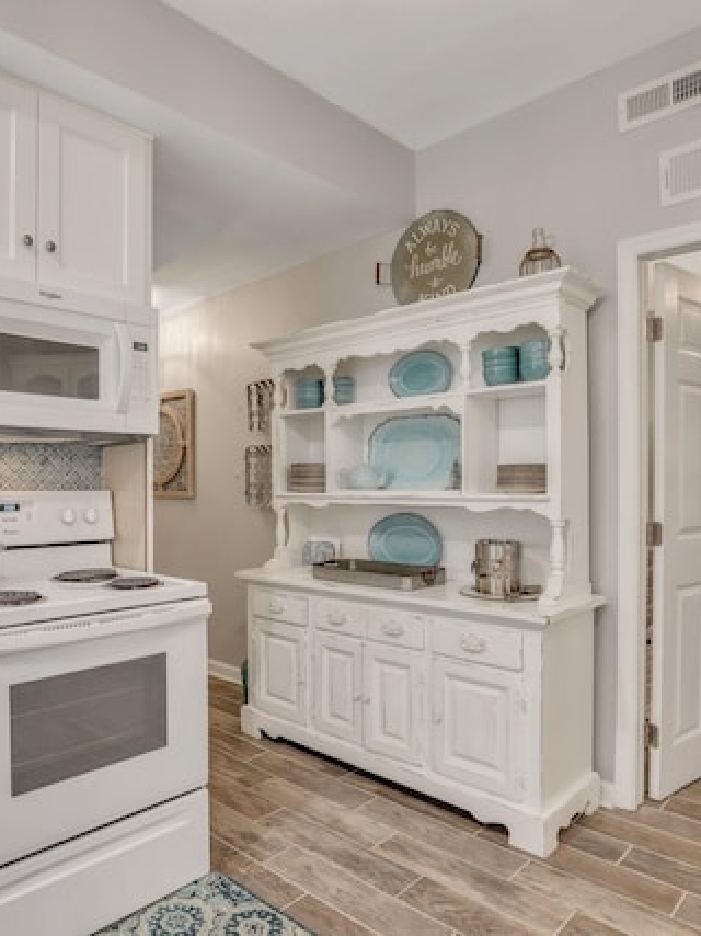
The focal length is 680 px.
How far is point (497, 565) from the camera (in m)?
2.66
